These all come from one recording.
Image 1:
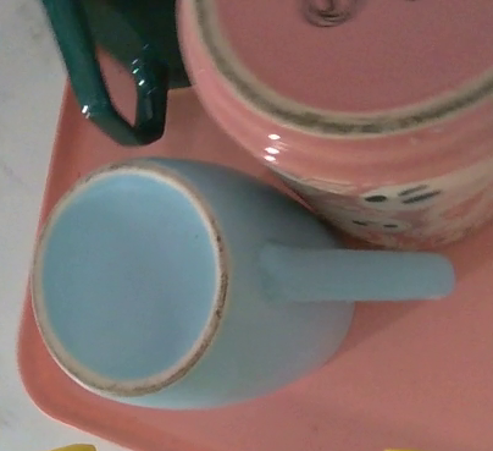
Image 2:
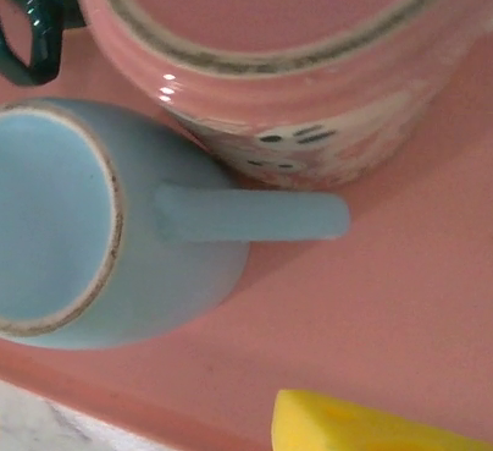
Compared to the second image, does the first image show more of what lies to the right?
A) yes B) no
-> B)
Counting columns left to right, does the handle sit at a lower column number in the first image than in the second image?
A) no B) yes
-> A)
